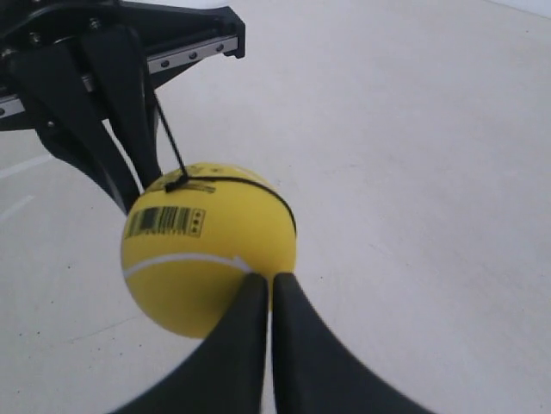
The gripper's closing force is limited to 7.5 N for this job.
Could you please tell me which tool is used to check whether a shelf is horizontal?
A spirit level
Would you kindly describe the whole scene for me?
A yellow, rounded object like a ball, with a white stripe and dark printed markings, is near dark mechanical parts at the upper left. Dark pointed shapes, probably gripper fingers, rise from the bottom edge. The background is a plain, pale grey surface.
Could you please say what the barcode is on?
The barcode is on the yellow ball-like object.
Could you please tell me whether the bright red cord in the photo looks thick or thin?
The cord is actually black rather than red, and it looks thin.
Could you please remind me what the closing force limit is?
7.5 N
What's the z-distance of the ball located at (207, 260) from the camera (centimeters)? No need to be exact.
12
